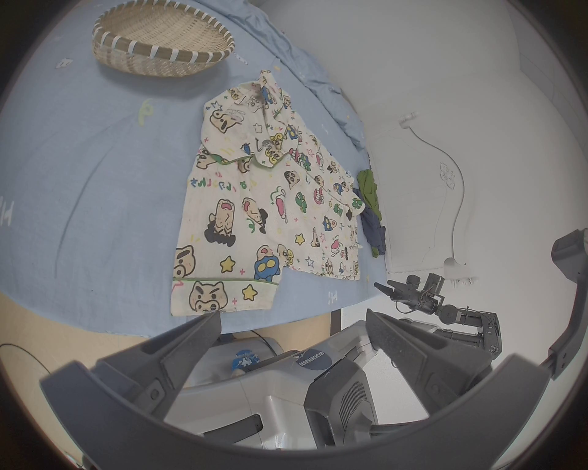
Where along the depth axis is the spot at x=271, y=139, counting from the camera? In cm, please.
30.7
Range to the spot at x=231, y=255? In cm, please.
20.9
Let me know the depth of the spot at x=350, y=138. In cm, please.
87.0
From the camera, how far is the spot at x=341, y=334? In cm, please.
41.0
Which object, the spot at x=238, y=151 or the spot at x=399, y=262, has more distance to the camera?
spot at x=399, y=262
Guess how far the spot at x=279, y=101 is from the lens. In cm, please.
31.1
